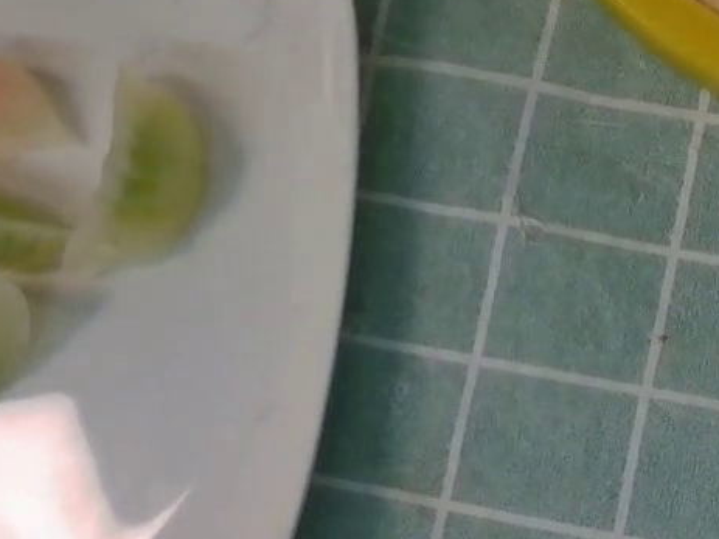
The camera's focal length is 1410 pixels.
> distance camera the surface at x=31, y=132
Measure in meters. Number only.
0.420
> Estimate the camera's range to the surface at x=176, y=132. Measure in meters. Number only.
0.399
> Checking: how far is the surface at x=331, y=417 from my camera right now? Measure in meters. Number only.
0.383
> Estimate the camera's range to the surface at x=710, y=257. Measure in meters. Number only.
0.364
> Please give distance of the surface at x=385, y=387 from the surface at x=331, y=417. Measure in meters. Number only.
0.016
